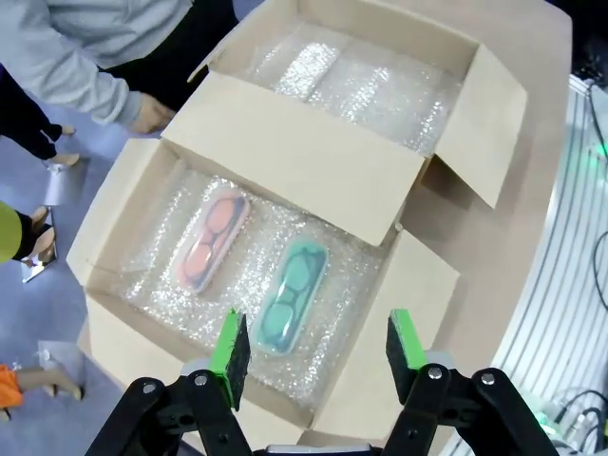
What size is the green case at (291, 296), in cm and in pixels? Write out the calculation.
Physical size ≈ 16.4 cm
Edge pixels: (266, 351), (316, 243)
Apparent size = √((316 − 266)² + (351 − 243)²) = 119 px
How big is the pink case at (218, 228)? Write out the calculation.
Physical size ≈ 16.3 cm
Edge pixels: (186, 287), (238, 194)
Apparent size = √((238 − 186)² + (287 − 194)²) = 107 px
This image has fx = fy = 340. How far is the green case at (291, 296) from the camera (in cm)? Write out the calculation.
Distance = focal length × physical size / apparent size = 340 × 16.4 / 119 = 46.9 cm
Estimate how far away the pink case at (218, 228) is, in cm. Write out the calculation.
Distance = focal length × physical size / apparent size = 340 × 16.3 / 107 = 51.8 cm
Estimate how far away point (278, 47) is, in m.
0.574
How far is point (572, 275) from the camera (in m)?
0.556
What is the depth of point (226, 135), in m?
0.488
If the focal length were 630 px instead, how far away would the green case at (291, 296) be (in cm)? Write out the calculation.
Distance = focal length × physical size / apparent size = 630 × 16.4 / 119 = 86.8 cm
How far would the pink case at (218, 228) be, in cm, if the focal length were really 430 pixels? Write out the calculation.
Distance = focal length × physical size / apparent size = 430 × 16.3 / 107 = 65.5 cm
